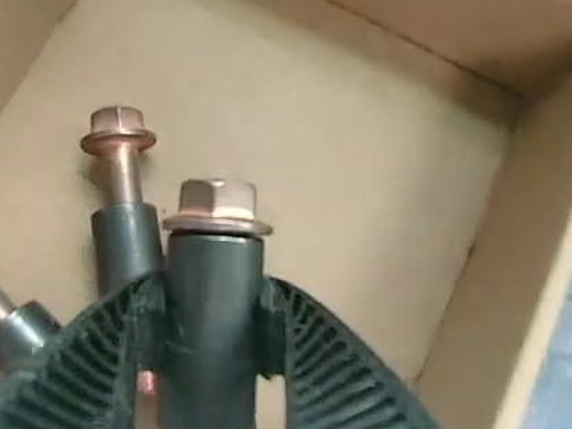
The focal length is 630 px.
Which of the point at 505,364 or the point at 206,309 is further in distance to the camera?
the point at 505,364

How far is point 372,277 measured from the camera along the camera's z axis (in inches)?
7.37

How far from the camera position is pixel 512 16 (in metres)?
0.17

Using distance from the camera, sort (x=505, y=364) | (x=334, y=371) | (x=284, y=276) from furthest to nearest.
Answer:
(x=284, y=276) > (x=505, y=364) > (x=334, y=371)

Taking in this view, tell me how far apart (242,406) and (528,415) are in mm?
104

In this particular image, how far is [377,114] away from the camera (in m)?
0.20

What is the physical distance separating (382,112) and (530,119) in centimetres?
4.4

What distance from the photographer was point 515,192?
18.0cm

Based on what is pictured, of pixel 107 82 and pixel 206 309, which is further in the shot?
pixel 107 82

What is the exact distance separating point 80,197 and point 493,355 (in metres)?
0.12

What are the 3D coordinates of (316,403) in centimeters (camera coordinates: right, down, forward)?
(0.4, 2.7, 9.2)

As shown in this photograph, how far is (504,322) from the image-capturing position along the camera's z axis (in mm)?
151

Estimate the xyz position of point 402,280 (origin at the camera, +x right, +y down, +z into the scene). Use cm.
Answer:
(3.4, 1.9, 18.8)

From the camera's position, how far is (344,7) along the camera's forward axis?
0.20 m

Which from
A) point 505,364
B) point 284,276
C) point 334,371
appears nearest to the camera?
point 334,371

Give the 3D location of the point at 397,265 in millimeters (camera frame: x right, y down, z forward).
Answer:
(33, 15, 189)

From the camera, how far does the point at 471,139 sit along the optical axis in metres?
0.20

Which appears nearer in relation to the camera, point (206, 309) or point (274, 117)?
point (206, 309)

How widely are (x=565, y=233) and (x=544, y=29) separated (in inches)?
2.45

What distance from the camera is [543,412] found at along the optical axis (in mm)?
187

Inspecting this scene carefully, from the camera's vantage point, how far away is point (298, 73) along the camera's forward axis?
198 millimetres

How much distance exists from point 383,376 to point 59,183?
12.1 cm

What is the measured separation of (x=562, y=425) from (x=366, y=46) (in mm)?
126
